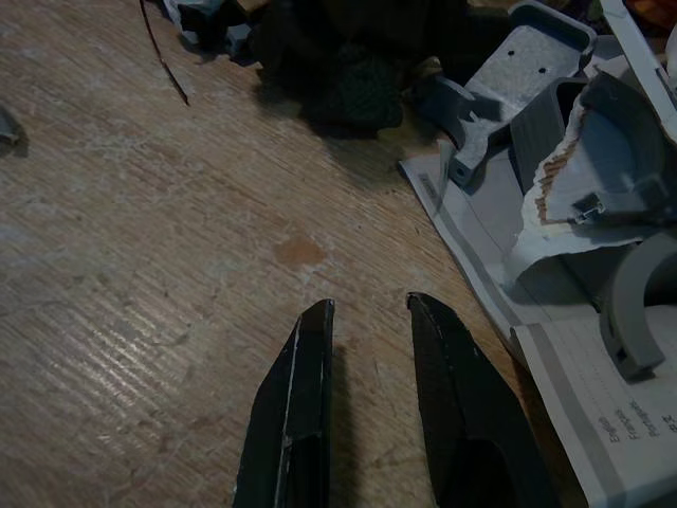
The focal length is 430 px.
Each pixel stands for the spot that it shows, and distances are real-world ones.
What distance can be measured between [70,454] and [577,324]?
136mm

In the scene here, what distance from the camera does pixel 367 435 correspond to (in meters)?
0.112

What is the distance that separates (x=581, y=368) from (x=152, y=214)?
0.439 ft

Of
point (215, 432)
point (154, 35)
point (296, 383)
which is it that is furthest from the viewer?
point (154, 35)

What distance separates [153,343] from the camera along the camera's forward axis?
11.2 centimetres

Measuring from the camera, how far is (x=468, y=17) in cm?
16.2

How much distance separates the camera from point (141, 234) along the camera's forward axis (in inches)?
5.18

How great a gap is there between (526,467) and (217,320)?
0.084m

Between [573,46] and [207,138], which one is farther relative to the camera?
[573,46]

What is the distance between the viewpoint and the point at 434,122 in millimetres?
188

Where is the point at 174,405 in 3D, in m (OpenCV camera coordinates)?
(-0.041, 0.039, 0.106)

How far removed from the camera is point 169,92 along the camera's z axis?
6.74 inches

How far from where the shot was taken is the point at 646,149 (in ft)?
0.447

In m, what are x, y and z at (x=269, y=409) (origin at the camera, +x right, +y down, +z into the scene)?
(-0.012, 0.027, 0.073)

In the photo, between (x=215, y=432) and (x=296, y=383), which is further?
(x=215, y=432)

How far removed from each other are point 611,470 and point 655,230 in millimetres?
72

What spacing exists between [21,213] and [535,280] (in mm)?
165

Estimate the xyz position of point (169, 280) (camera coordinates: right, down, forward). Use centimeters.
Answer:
(-4.8, 1.0, 12.3)

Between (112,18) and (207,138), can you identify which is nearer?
(207,138)

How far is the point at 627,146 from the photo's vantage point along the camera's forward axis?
0.145m

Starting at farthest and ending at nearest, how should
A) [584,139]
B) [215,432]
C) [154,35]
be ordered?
[154,35]
[584,139]
[215,432]

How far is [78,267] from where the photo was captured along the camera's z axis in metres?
0.121

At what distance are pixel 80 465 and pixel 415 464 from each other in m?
0.080
